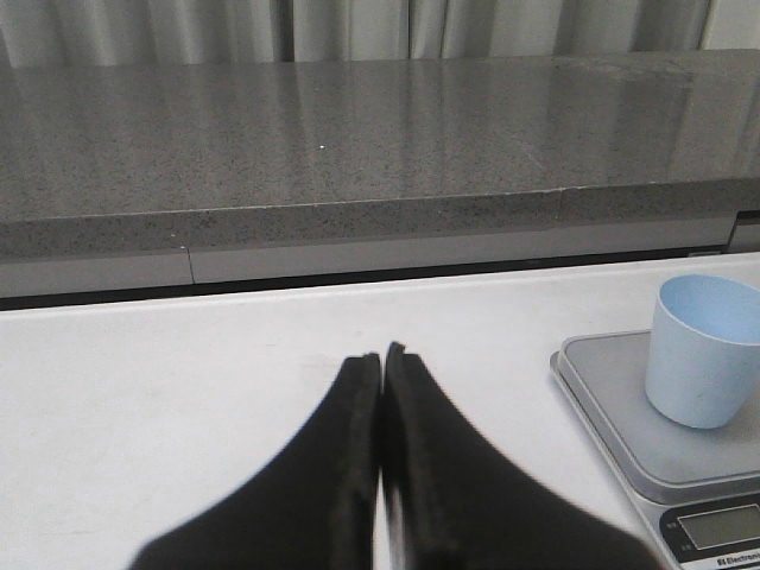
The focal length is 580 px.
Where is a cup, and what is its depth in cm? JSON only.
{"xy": [703, 367], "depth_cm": 35.6}
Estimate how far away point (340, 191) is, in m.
0.576
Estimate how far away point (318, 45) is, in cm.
109.6
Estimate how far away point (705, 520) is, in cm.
35.0
